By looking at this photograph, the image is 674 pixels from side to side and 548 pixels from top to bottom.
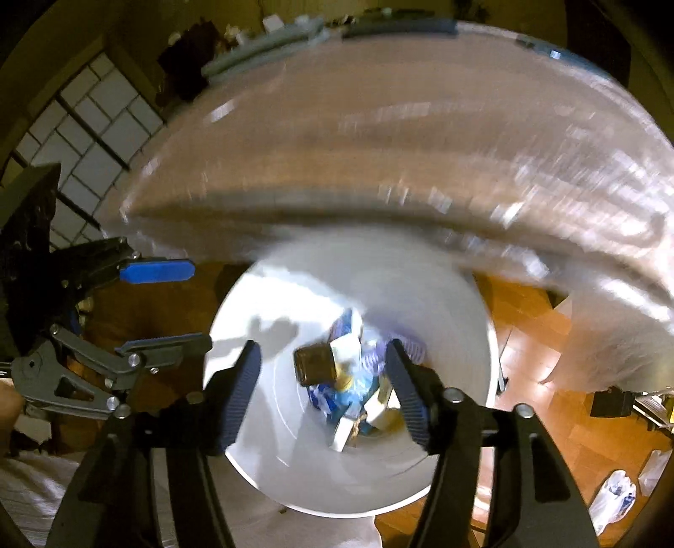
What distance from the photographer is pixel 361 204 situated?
10.9 centimetres

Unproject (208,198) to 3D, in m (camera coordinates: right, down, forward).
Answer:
(-0.072, -0.052, 0.144)

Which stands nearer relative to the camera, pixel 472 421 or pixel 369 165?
pixel 472 421

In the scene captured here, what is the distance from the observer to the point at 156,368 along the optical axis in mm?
99

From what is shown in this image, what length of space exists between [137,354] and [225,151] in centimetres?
13.6

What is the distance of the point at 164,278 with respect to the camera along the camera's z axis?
16.0 cm

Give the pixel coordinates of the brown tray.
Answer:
(314, 364)

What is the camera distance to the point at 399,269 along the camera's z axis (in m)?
0.252

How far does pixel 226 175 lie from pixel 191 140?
11.6cm

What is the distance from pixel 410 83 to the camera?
126mm

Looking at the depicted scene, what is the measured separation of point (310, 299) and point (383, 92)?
0.231m

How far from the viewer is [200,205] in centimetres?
15.2

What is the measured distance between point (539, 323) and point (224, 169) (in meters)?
1.121

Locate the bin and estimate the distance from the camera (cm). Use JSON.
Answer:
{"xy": [261, 320], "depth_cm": 28.2}

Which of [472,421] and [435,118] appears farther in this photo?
[435,118]

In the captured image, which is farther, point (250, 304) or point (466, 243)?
point (250, 304)

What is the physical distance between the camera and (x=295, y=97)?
0.527 feet

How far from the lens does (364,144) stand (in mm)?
107

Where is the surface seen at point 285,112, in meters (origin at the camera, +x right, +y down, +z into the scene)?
(-0.027, -0.118, 0.151)
